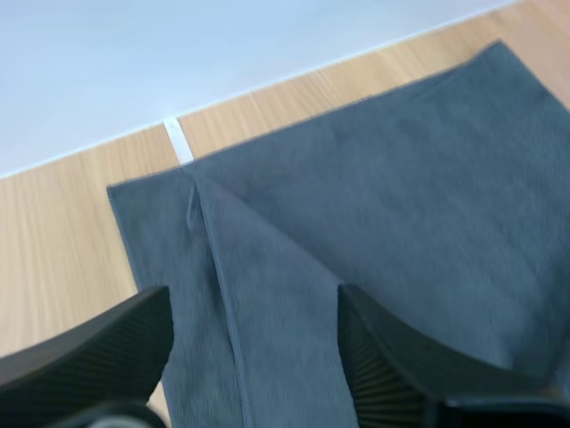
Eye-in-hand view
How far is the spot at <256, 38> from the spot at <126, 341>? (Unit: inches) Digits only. 9.3
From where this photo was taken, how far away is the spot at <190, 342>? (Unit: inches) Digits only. 9.1
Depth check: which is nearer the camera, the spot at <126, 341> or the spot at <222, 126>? spot at <126, 341>
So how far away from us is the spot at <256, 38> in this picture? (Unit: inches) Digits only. 10.1
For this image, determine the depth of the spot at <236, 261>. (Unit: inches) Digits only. 9.9
